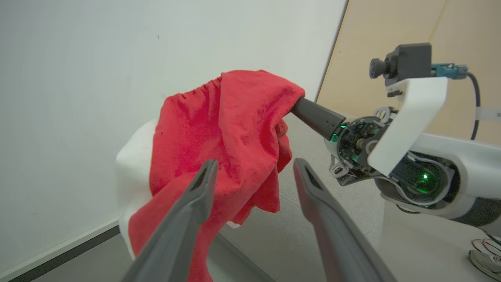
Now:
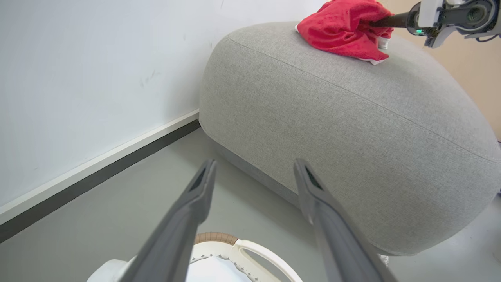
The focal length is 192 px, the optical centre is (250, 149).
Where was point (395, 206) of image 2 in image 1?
[301, 273]
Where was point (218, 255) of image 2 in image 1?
out of view
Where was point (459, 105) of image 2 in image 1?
[341, 200]
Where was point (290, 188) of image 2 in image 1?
[243, 256]
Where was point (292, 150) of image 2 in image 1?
[238, 228]
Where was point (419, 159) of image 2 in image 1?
[305, 239]
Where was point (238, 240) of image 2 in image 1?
out of view
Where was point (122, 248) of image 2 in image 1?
out of view
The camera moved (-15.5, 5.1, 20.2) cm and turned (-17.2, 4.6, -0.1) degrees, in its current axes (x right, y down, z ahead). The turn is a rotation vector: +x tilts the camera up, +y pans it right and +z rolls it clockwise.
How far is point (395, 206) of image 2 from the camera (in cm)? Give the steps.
Match in image 1: (301, 273)
Lens distortion: small
Without the rotation = (301, 273) rotated by (17.2, -4.6, 0.1) degrees = (279, 202)
Disparity in x = 279 - 395 = -116 px
Pixels from centre = 279 - 250 = 29 px
Depth = (focal length × move right - pixels from centre × move ahead) / disparity = (192 × (-15.5) - 29 × 20.2) / (-116) = (-2976 - 585.8) / (-116) = -3561.8 / (-116) = 30.7 cm
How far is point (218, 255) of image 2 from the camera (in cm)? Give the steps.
Match in image 1: out of view, so can't triangulate
Depth by eye ≈ 29.3 cm
